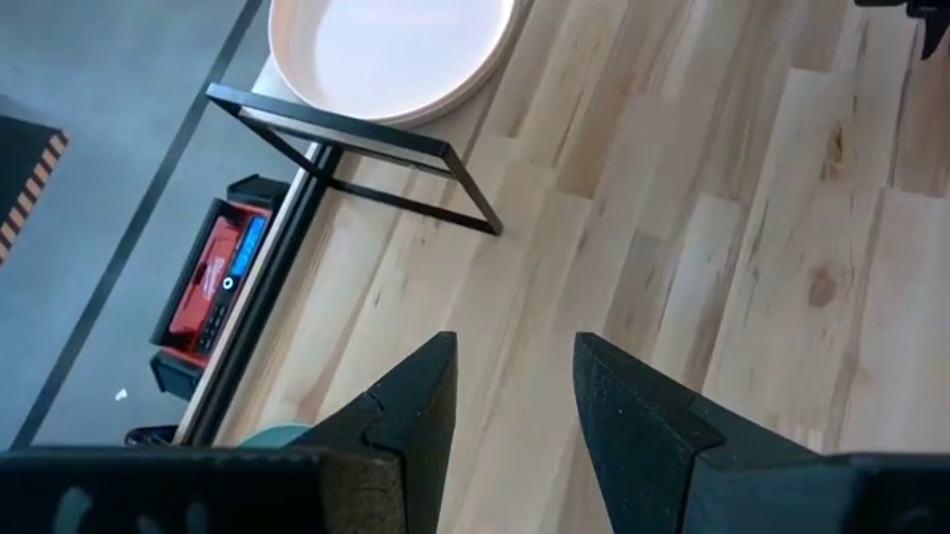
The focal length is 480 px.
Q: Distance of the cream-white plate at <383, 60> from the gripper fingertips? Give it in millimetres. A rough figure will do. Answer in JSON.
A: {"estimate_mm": 321}
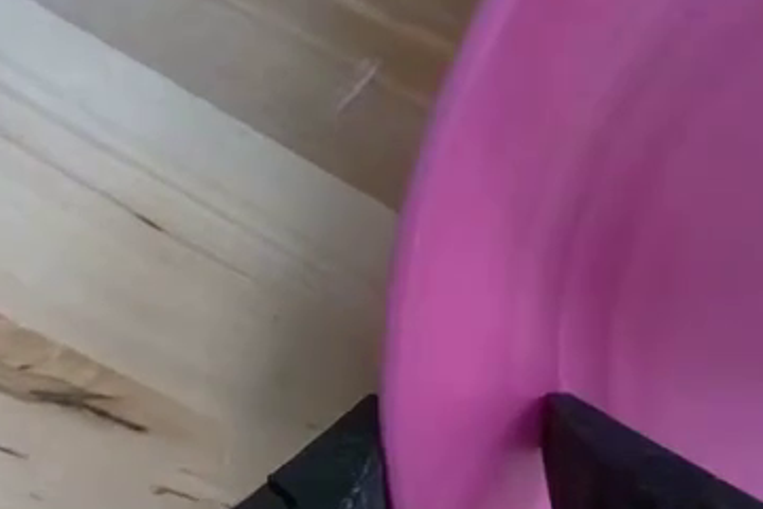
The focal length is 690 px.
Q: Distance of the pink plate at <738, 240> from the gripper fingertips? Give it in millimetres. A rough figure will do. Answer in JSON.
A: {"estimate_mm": 48}
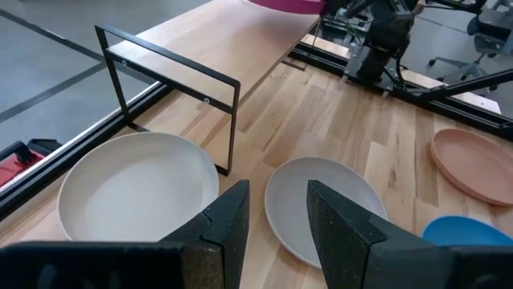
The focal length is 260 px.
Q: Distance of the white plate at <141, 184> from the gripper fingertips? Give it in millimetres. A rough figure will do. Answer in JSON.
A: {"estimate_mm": 330}
